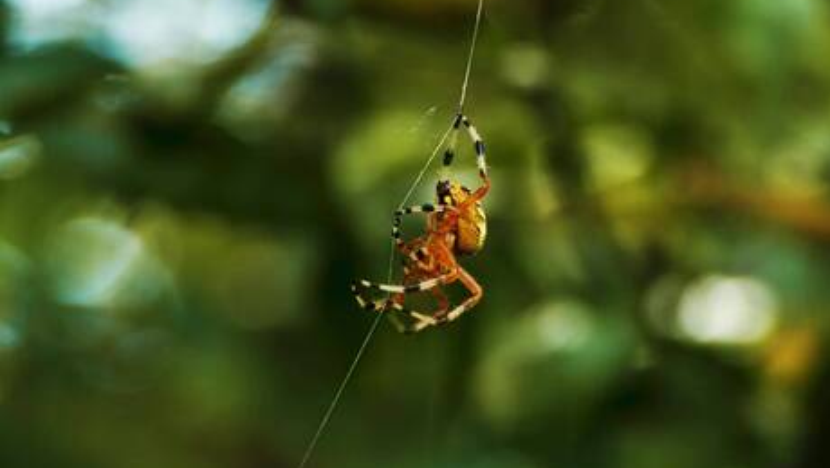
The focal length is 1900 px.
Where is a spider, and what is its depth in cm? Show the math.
Pixel: (437, 246)
Opposite edges: (403, 331), (482, 140)
Size in pixels = sqrt((482 - 403)^2 + (331 - 140)^2) = 207 px
True size: about 2.9 cm
Depth = focal length * true size / size in pixels = 1900 * 2.9 / 207 = 26.6 cm
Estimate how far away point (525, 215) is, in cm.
29.8
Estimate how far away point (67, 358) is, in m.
0.329
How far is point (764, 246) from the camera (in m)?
0.316
